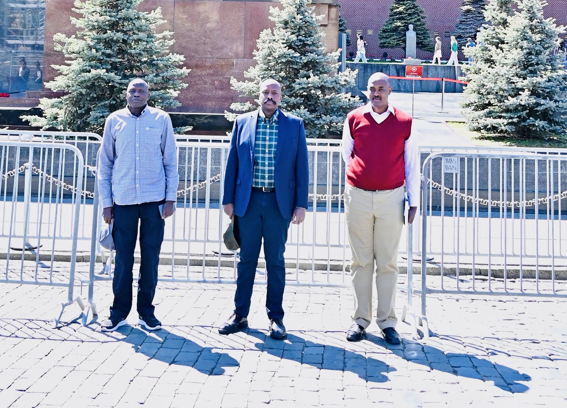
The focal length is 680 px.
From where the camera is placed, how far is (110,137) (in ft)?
17.6

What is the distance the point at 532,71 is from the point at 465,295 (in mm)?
10373

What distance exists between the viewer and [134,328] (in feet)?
17.6

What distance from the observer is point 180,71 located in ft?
46.1

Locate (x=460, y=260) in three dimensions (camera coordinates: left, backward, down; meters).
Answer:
(-2.04, -7.84, 0.66)

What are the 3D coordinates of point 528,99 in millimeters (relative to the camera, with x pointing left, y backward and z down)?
(-5368, -14844, -2278)

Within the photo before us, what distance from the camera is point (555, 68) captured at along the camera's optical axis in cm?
1553

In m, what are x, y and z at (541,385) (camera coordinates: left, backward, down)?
(-1.66, -4.38, 1.17)

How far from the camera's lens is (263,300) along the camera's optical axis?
6324 mm

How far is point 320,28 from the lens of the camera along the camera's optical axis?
14445 millimetres

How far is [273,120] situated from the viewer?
17.4 ft

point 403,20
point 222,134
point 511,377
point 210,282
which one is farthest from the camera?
point 403,20

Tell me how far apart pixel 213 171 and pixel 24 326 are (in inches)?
234

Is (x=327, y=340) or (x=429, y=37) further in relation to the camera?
(x=429, y=37)

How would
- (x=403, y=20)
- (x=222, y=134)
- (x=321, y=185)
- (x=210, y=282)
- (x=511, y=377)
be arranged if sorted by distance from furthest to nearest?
(x=403, y=20) > (x=222, y=134) > (x=321, y=185) > (x=210, y=282) > (x=511, y=377)

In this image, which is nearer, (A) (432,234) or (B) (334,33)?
(A) (432,234)

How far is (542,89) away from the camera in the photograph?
15.1 m

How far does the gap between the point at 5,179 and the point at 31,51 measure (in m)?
17.7

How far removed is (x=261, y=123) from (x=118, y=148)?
3.74ft

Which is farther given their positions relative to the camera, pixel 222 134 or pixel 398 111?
pixel 222 134

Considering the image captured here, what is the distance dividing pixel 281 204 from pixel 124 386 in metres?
1.80

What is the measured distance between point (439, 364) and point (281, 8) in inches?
508

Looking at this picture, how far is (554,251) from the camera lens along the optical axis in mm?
7719
